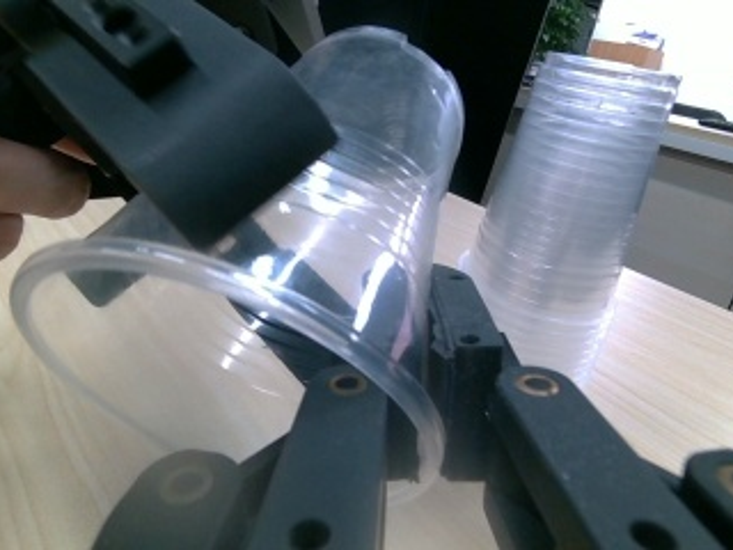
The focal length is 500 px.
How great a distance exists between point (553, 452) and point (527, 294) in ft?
0.48

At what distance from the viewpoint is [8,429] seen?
220 mm

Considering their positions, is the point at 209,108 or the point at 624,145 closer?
the point at 209,108

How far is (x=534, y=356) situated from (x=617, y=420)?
0.13m

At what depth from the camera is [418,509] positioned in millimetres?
215

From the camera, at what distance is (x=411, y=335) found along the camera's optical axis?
0.08 m

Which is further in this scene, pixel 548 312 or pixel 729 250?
pixel 729 250

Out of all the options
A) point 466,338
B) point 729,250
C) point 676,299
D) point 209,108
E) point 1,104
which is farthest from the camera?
point 729,250

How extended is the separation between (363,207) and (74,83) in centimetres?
4.8

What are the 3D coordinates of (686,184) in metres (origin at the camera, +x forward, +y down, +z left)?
(1.357, -0.250, -0.881)

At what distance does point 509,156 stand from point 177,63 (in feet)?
0.55

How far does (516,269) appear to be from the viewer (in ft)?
0.66

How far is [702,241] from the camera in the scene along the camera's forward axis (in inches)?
53.26

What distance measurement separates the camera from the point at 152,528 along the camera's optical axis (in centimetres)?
5.0

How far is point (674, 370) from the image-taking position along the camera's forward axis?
1.154ft

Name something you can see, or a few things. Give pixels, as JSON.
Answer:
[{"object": "single clear plastic cup", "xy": [264, 285]}]

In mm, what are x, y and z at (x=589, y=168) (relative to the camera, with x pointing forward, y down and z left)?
(181, -39, -82)

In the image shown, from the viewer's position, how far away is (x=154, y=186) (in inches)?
2.09
